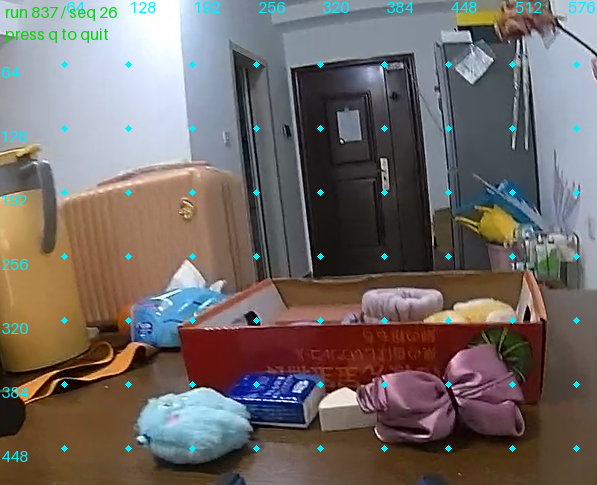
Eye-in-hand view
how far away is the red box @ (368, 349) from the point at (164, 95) 2.93 meters
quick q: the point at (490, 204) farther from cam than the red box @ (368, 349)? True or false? True
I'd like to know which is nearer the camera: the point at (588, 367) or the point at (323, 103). The point at (588, 367)
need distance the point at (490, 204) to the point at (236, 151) 1.80 meters
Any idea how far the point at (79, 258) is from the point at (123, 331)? 0.17 meters
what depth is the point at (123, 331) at 0.75 meters
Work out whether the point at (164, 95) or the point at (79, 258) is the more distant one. The point at (164, 95)
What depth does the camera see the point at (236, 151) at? 3.75 meters
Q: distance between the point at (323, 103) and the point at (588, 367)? 4.83 meters
